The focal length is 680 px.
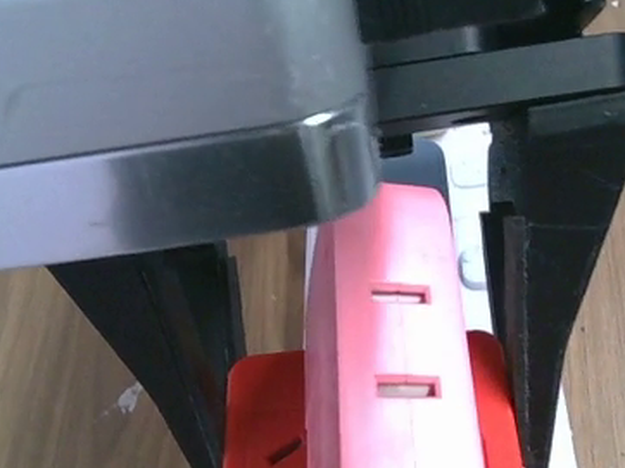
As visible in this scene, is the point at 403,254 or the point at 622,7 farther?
the point at 622,7

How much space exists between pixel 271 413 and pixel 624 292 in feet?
0.503

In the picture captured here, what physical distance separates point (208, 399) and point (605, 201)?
0.083m

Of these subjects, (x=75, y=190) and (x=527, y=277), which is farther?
(x=527, y=277)

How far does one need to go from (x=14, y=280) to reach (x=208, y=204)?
10.29 inches

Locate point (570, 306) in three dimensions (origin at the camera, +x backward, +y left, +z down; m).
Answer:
(-0.119, -0.047, 0.013)

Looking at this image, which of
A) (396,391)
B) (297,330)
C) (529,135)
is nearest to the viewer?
(396,391)

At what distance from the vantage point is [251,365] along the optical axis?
0.477 ft

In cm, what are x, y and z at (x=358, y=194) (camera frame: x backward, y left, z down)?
(-6.1, -0.4, -0.3)

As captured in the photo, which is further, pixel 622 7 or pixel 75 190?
pixel 622 7

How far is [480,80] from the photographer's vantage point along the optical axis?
11.0 centimetres

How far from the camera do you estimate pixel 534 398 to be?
12.6cm

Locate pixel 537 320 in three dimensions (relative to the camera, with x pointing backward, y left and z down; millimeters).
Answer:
(-120, -41, 16)

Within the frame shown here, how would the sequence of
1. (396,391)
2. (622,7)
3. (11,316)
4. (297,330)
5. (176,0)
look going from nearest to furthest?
(176,0)
(396,391)
(297,330)
(11,316)
(622,7)

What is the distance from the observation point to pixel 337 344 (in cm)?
8.9

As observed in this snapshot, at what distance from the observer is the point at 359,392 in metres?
0.083

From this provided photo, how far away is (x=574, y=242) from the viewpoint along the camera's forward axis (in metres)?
0.113

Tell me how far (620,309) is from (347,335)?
0.573 feet

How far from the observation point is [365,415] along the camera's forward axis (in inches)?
3.19

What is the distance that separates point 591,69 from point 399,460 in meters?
0.069

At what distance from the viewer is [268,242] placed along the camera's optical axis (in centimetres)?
27.8

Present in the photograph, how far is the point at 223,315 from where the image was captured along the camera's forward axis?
0.488 feet

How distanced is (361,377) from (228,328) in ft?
0.235
